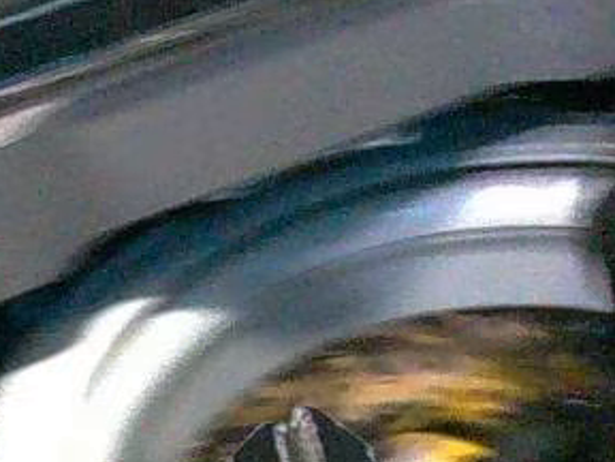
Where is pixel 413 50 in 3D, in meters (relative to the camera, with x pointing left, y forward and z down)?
(-0.048, 0.438, -0.085)

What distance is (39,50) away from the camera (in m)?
0.375

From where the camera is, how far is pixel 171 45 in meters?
0.392

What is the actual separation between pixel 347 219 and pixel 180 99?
142mm

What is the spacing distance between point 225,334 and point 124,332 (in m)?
0.072

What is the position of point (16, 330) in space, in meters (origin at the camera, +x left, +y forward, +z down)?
(0.140, 0.403, 0.047)

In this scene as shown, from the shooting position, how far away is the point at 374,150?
50.5 cm

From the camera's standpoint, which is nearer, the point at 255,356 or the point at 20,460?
the point at 20,460

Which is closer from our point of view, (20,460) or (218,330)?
(20,460)

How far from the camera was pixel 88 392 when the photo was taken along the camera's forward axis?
40.3 centimetres

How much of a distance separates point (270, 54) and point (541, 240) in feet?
0.681

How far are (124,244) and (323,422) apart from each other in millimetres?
369

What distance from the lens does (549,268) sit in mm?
535

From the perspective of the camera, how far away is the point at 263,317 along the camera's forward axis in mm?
506

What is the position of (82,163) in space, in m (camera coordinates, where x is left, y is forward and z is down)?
(0.103, 0.394, -0.031)

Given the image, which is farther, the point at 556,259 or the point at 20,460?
the point at 556,259

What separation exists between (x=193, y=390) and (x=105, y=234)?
108 mm

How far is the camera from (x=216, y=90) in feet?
1.341

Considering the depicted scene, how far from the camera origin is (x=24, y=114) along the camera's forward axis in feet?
1.205

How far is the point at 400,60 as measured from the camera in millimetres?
439

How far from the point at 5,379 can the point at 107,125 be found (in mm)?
125
